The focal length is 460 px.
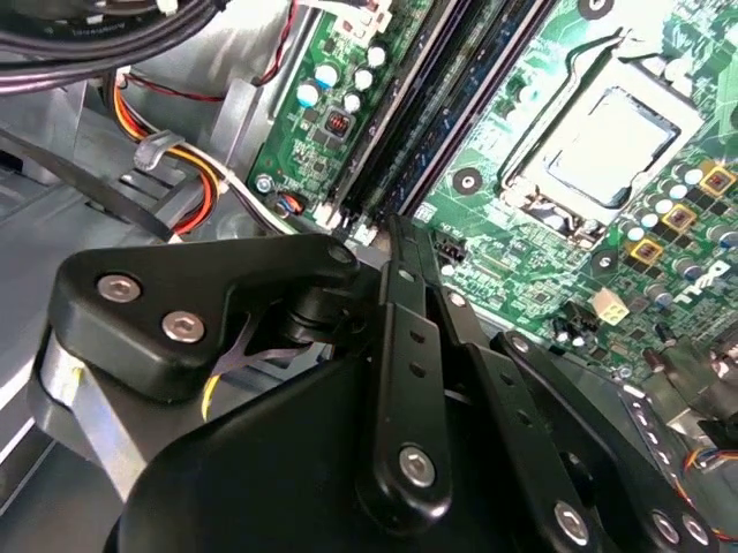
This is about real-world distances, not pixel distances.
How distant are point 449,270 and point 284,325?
0.11 meters

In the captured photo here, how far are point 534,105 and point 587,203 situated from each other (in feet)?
0.15

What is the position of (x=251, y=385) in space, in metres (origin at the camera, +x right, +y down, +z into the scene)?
(-0.066, 0.064, 0.259)

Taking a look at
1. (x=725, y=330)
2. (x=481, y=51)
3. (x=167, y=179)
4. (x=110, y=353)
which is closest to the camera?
(x=110, y=353)

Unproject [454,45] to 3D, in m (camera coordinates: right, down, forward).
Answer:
(0.031, -0.080, 0.159)

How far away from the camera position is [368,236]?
0.20 meters

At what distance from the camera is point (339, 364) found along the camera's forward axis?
89 mm

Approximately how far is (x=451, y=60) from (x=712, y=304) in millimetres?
171

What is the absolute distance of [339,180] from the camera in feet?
0.58

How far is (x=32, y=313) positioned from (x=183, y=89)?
124 millimetres

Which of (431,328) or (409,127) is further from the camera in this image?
(409,127)

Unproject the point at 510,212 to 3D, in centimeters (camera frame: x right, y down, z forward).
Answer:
(6.1, -2.6, 19.6)

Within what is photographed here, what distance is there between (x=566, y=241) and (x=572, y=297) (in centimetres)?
3.3

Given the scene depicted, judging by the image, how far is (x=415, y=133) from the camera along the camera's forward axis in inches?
6.92

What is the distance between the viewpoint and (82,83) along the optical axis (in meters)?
0.14

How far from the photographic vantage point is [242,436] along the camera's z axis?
0.212 feet

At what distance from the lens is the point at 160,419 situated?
7.1 cm

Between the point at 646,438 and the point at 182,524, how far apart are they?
0.794 feet

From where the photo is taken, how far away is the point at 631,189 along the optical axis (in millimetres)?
182

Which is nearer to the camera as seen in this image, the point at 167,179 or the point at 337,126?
the point at 337,126

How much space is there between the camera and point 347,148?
18.2cm

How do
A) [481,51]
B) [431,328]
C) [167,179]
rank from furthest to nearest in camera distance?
[167,179] → [481,51] → [431,328]

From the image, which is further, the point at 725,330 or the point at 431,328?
the point at 725,330
